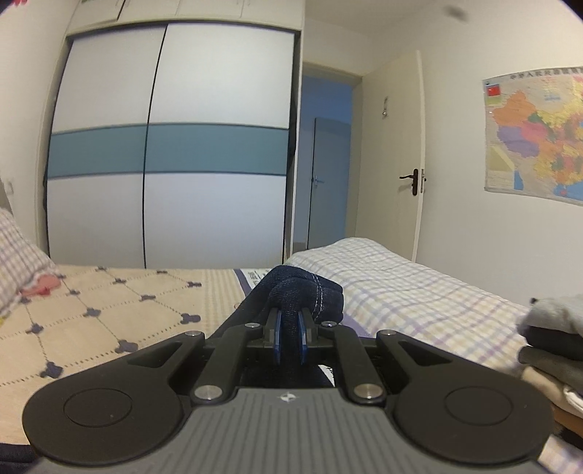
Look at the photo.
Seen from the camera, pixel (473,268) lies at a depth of 1.32 m.
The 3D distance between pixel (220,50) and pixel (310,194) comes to 2.37 m.
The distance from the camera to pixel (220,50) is 1.30 m.
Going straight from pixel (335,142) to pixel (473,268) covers 2.64 m.
